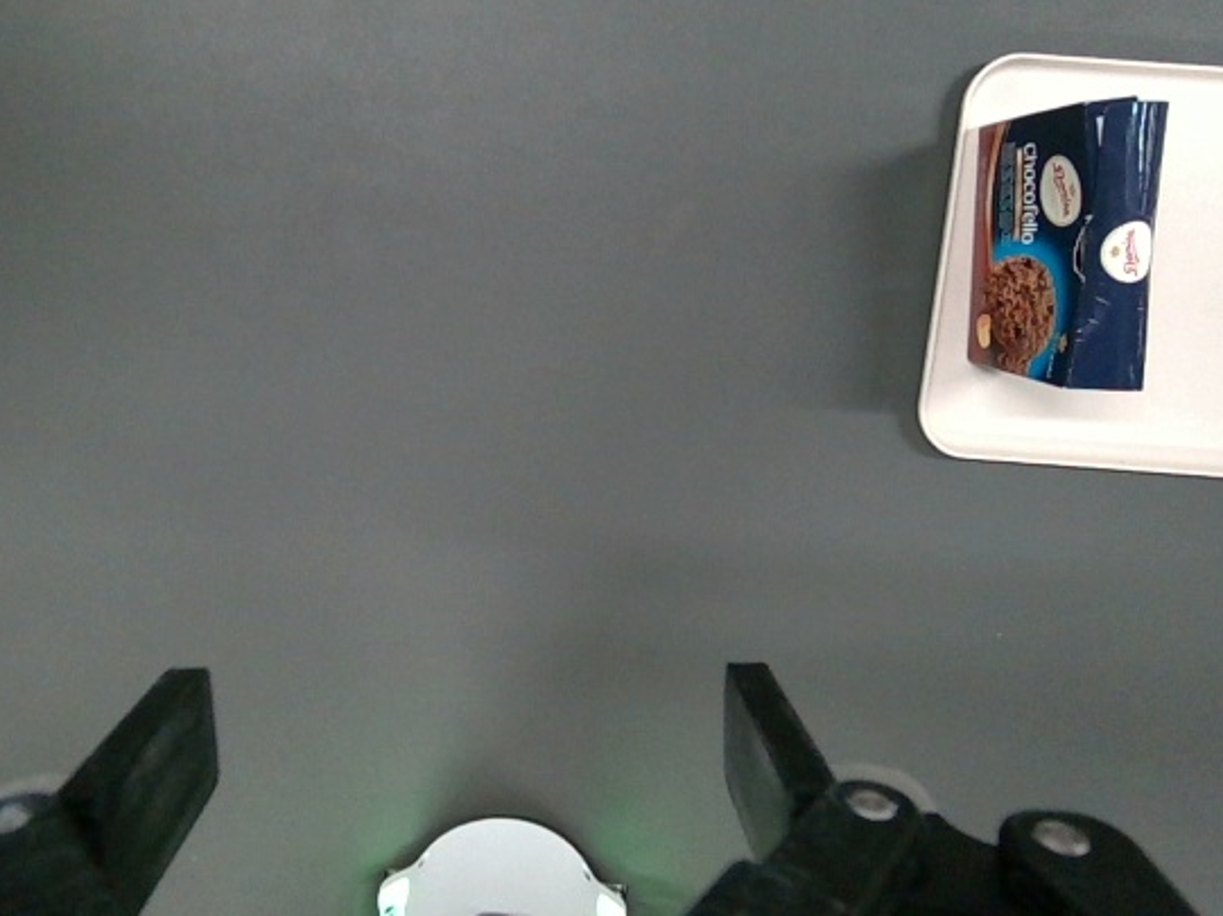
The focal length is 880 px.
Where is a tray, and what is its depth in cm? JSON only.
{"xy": [1065, 424], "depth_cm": 58.6}
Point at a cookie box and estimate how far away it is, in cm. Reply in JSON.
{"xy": [1070, 243], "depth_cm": 45.4}
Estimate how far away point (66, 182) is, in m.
0.561
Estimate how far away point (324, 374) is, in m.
0.590
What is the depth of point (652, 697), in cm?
63.7
